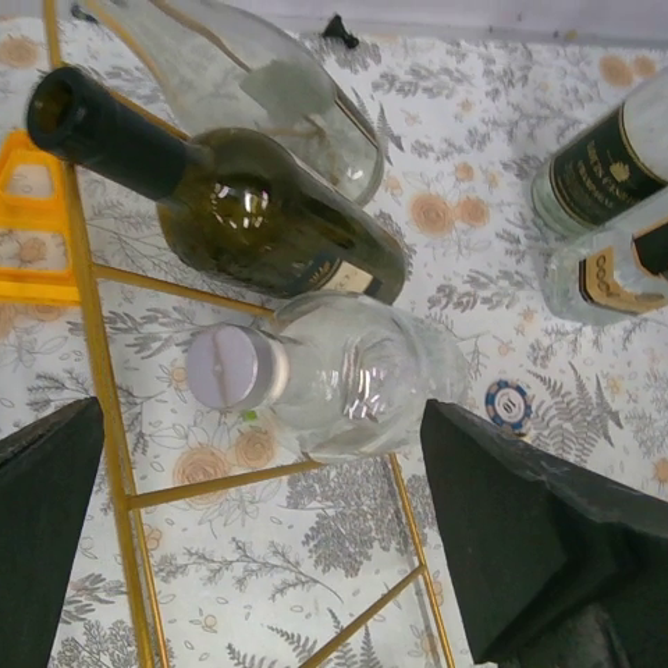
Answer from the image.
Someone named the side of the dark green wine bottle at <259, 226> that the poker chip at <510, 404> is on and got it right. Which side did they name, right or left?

Right

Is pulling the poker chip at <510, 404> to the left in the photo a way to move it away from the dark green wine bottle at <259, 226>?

No

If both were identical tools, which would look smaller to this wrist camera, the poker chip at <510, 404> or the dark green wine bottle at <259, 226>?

The poker chip

